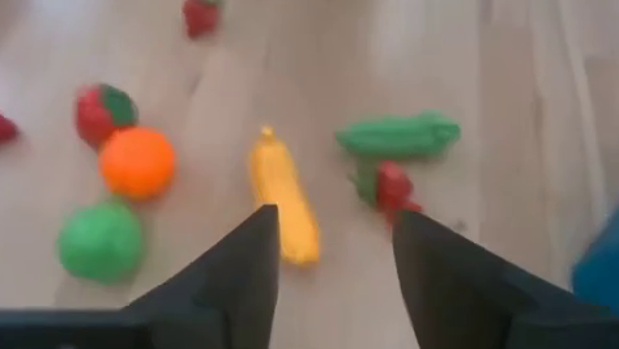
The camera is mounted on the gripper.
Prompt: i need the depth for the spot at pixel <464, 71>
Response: 37 centimeters.

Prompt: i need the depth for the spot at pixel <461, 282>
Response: 7 centimeters.

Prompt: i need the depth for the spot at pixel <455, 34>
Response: 39 centimeters.

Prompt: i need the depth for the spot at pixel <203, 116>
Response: 34 centimeters.

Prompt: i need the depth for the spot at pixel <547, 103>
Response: 36 centimeters.

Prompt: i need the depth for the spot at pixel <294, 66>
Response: 37 centimeters.

